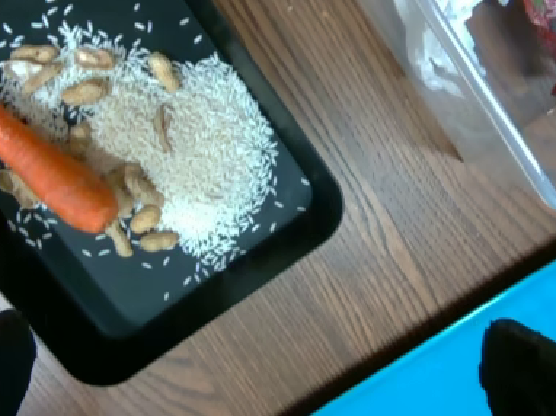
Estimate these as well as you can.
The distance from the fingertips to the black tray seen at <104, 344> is 24.4 centimetres.
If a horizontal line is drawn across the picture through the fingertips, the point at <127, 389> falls below it.
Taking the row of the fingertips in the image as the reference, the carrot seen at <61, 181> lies above it.
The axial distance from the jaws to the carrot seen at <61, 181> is 16.2 centimetres.
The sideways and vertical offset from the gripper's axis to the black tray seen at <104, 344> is 10.0 centimetres left and 16.2 centimetres down.
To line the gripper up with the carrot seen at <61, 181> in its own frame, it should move 11.0 centimetres left and 4.9 centimetres down.
